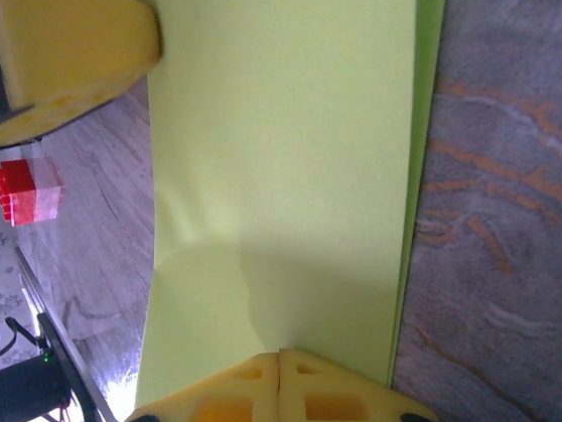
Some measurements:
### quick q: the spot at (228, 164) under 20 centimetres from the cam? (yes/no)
Yes

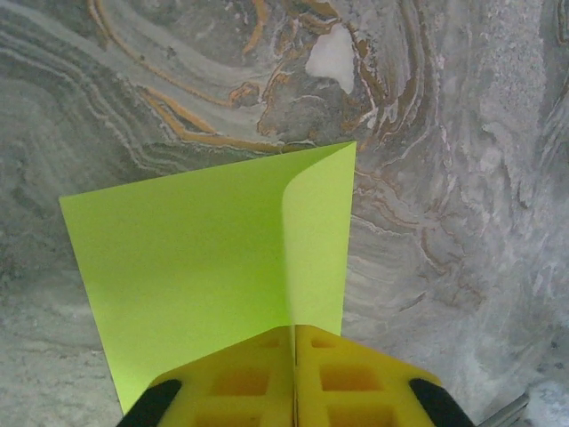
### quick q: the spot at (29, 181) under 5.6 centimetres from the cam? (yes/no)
No

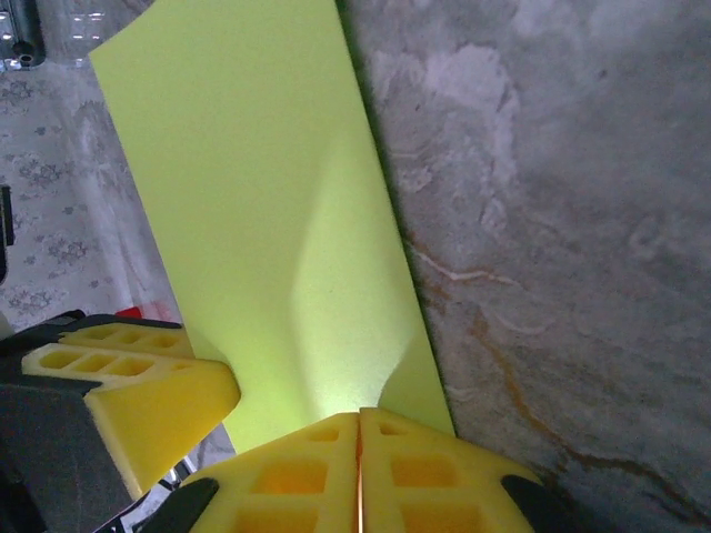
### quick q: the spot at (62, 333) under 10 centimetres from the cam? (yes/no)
No

